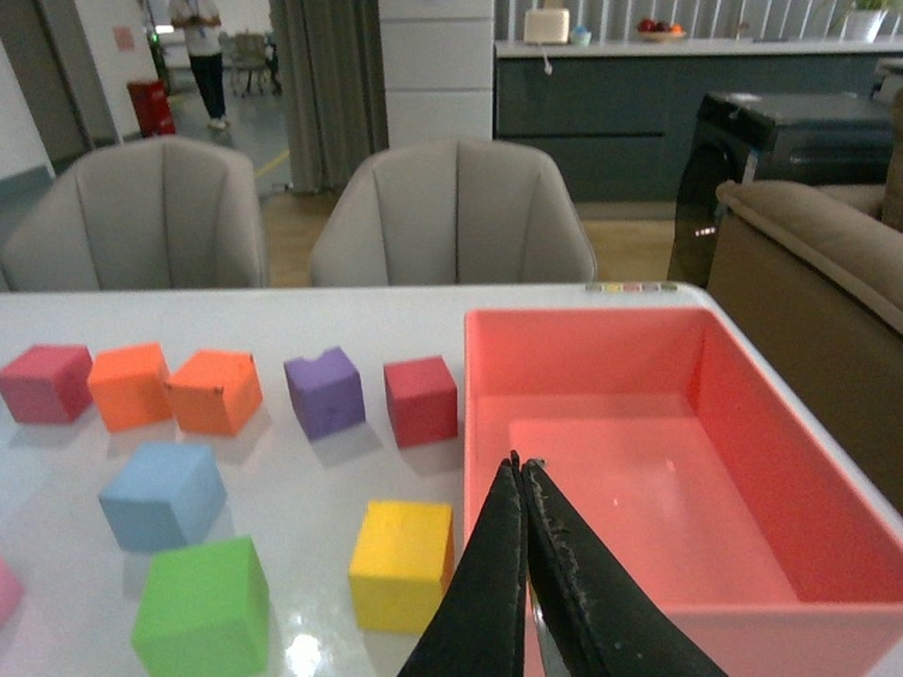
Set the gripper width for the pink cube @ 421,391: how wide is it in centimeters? 6.2 cm
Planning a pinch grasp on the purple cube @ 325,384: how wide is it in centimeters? 6.9 cm
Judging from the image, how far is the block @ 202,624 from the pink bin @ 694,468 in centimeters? 41.4 cm
